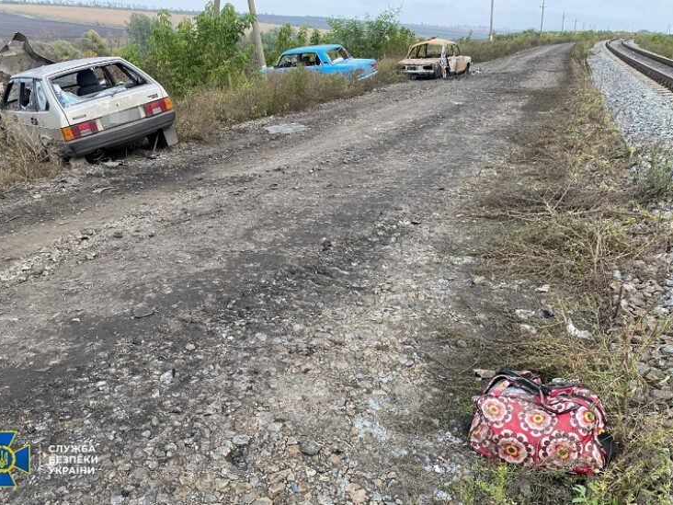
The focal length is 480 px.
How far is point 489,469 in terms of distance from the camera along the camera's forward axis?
2.45 m

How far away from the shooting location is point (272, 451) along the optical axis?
2561mm

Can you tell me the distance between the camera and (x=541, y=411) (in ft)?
8.19

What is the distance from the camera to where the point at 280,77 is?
12.8 metres

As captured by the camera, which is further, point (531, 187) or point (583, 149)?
point (583, 149)

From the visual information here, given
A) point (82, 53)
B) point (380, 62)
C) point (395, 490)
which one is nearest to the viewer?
point (395, 490)

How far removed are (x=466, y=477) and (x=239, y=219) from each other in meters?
3.91

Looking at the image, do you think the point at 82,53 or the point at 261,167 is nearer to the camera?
the point at 261,167

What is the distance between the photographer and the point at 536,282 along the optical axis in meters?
4.24

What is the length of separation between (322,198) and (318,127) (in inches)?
190

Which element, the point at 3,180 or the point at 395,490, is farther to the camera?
the point at 3,180

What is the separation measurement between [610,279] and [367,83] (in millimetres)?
13238

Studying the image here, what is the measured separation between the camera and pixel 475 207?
5.90 meters

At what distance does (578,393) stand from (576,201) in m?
3.48

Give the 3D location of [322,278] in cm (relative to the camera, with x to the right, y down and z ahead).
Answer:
(-13, 23, 432)

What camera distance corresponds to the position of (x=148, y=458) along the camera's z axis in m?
2.47

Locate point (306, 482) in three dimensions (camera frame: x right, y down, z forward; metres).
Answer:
(-0.15, 1.15, 2.39)

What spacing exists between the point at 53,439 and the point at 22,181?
18.6 feet

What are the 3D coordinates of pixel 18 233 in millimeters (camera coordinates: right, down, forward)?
(-3593, -218, 5393)

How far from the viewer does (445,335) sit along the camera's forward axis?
3552 mm

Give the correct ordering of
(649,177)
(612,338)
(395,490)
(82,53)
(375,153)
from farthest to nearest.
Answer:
(82,53)
(375,153)
(649,177)
(612,338)
(395,490)

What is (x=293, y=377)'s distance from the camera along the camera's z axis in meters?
3.09

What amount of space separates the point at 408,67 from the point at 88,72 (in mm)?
13613
